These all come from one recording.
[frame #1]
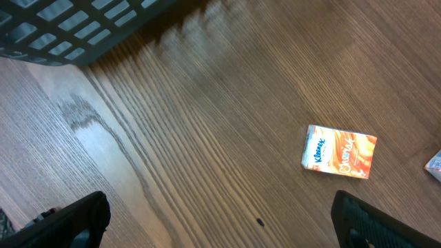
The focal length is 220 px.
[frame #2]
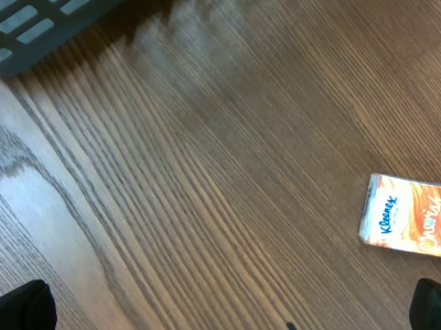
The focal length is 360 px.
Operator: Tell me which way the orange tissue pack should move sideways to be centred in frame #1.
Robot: left
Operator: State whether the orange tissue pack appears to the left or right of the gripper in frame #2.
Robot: right
